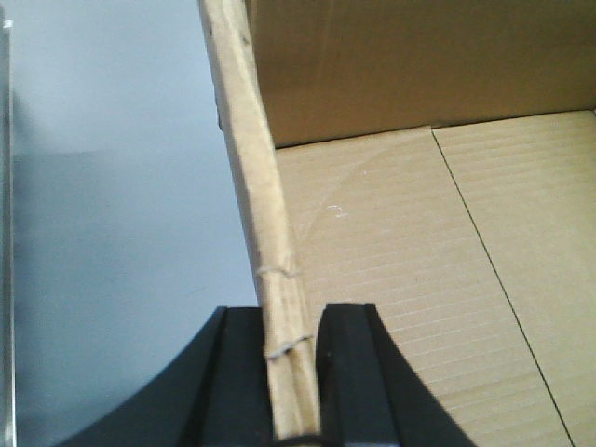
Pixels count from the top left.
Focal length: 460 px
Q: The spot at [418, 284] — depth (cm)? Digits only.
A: 29.2
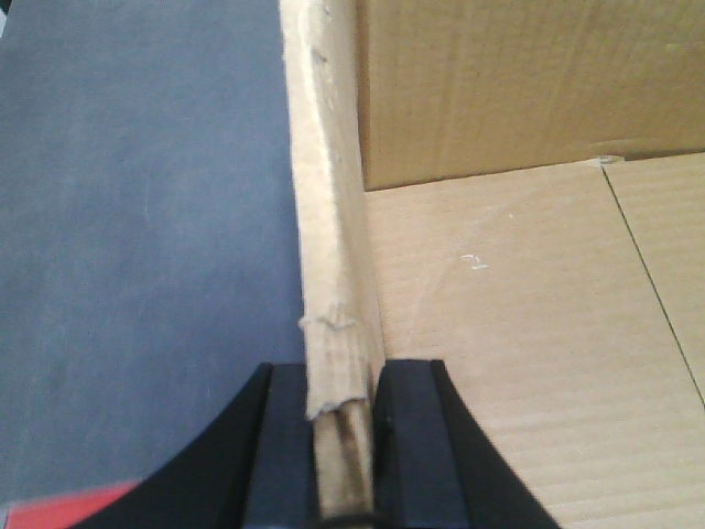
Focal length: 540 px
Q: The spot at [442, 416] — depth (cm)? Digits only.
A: 8.8
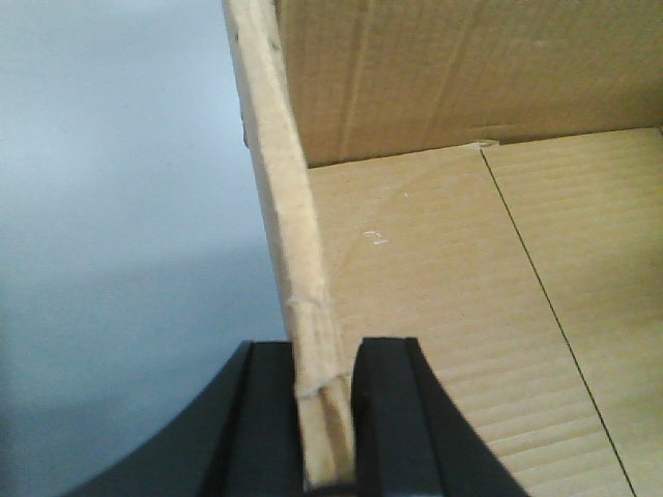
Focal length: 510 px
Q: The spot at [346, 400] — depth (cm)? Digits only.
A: 8.5
